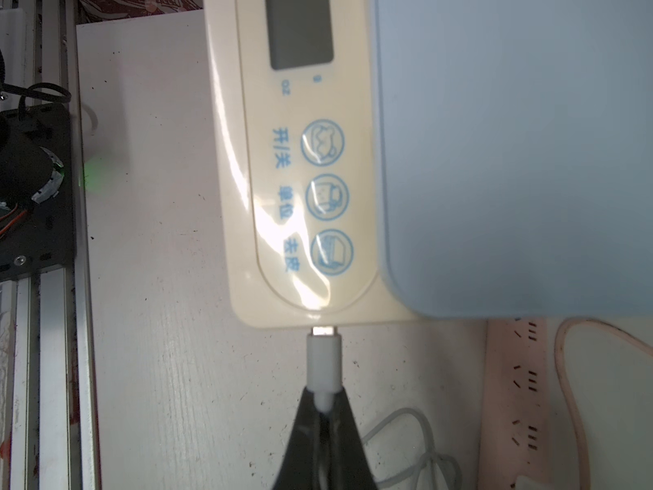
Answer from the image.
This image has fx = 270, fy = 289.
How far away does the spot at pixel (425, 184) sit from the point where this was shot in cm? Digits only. 7.7
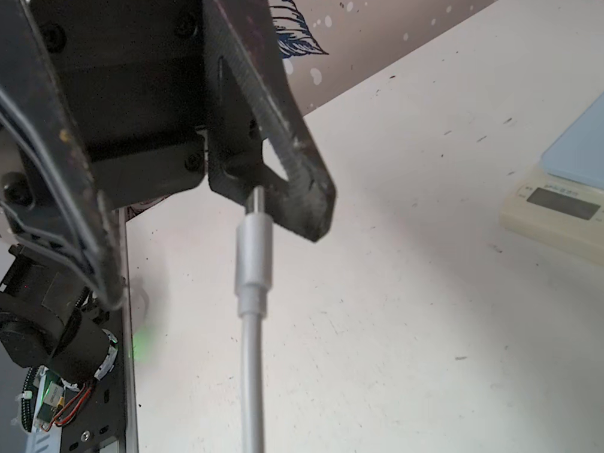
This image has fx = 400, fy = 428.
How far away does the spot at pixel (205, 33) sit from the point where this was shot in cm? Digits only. 13.6
